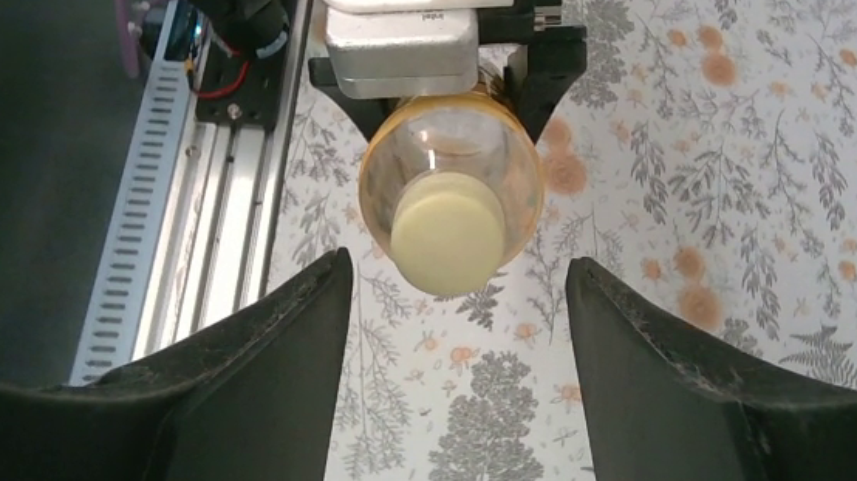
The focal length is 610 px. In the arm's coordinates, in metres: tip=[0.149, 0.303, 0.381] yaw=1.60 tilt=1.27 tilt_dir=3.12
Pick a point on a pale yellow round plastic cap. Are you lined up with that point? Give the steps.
Pale yellow round plastic cap: pixel (450, 231)
Where the gripper would land if lowered straight down: (454, 277)
Error right in the image ≈ -0.002 m
Error up in the image ≈ 0.010 m
Image right, in the arm's axes = (cos(yaw), sin(yaw)) = (cos(1.60), sin(1.60)) = (-0.029, 1.000)
Image up, in the arm's axes = (-sin(yaw), cos(yaw)) = (-1.000, -0.029)
Move = error right × image right + error up × image up = -0.002 × (-0.029, 1.000) + 0.010 × (-1.000, -0.029) = (-0.010, -0.002) m
Goal = tip + move = (0.149, 0.303) + (-0.010, -0.002) = (0.139, 0.301) m
Length of the move = √((-0.010)² + (-0.002)²) = 0.010 m
Lined up (within 0.02 m)? 0.010 < 0.02, so yes
